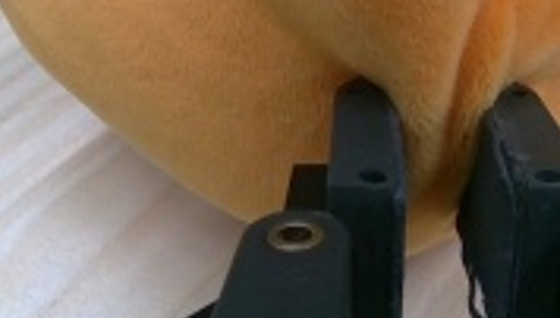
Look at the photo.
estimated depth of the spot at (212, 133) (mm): 108
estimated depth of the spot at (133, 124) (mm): 118
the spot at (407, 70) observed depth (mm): 88
